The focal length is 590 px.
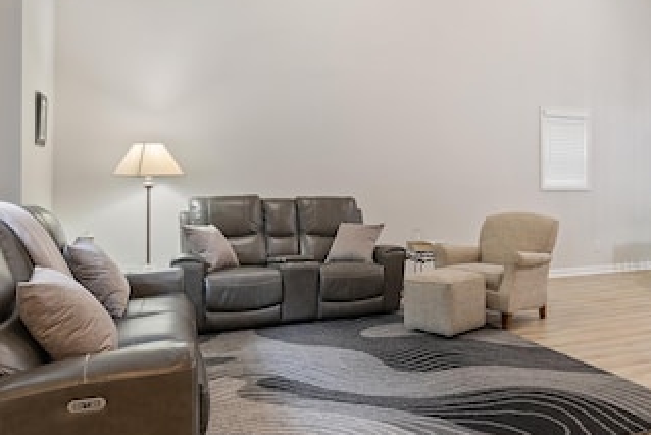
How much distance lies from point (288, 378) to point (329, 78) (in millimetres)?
3522

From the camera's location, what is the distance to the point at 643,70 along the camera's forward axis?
7363 mm

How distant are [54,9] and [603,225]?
6498 mm

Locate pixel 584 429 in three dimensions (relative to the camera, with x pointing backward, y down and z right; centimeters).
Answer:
(-268, 101, 124)

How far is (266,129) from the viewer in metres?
6.04

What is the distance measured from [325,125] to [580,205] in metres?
3.47

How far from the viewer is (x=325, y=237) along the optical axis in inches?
222

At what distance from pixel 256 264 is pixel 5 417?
3.32 m

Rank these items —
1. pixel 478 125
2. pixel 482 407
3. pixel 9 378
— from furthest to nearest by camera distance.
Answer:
pixel 478 125, pixel 482 407, pixel 9 378

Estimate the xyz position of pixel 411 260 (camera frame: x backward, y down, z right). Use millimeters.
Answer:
(-6086, 436, 924)

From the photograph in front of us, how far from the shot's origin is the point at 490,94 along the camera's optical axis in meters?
6.72

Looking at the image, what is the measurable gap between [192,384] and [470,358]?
226 centimetres

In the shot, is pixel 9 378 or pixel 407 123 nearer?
pixel 9 378

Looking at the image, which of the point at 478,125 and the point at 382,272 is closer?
the point at 382,272

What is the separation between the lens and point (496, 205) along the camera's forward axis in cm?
678

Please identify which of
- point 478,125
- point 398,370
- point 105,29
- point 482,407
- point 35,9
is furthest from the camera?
point 478,125

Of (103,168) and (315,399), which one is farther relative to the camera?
(103,168)

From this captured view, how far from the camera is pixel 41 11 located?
4923 mm

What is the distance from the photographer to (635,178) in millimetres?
7360

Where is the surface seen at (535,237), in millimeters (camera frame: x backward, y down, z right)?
(-4869, 174, 1830)

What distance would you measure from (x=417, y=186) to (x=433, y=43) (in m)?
1.65

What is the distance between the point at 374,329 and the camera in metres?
4.69

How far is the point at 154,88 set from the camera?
5770 millimetres
